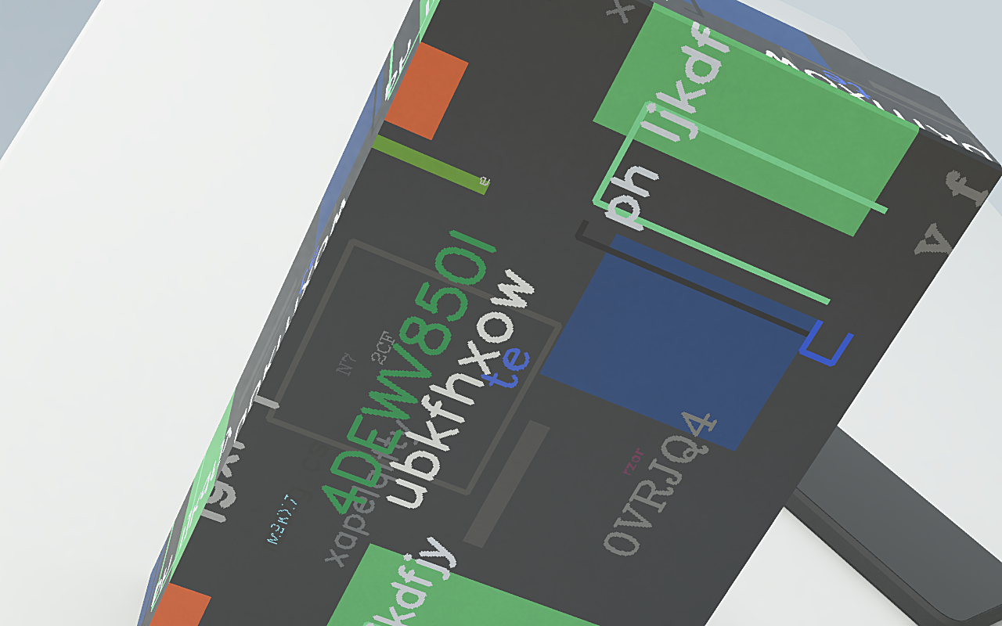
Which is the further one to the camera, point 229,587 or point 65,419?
point 65,419

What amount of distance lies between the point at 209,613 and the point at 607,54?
0.133 metres

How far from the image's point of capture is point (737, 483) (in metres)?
0.288

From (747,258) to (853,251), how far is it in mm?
19

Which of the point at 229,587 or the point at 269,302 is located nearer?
the point at 229,587

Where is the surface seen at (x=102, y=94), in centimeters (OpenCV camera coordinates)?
(-14.2, -7.8, 54.7)

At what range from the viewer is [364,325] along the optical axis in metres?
0.270

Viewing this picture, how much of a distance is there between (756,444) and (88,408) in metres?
0.178

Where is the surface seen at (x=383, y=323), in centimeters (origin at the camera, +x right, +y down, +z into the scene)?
(-2.1, 0.2, 27.0)

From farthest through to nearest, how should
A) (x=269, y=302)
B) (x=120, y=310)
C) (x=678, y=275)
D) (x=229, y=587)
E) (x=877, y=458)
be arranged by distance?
(x=877, y=458) → (x=269, y=302) → (x=120, y=310) → (x=229, y=587) → (x=678, y=275)

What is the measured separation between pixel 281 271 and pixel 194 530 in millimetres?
211

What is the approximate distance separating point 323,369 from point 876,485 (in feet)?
1.035

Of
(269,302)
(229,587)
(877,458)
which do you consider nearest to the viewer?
(229,587)

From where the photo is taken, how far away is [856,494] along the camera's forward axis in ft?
1.723

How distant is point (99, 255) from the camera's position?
448 millimetres

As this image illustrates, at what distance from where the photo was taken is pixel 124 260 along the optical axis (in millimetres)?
452

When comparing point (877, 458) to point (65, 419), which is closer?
point (65, 419)

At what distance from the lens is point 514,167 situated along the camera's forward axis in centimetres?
25.8

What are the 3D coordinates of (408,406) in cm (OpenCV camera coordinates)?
(-1.7, 1.7, 27.8)

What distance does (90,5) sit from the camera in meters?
3.318

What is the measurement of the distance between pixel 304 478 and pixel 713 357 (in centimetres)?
7.8

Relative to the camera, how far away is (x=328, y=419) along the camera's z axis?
278mm

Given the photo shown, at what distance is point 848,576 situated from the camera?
48.9 centimetres
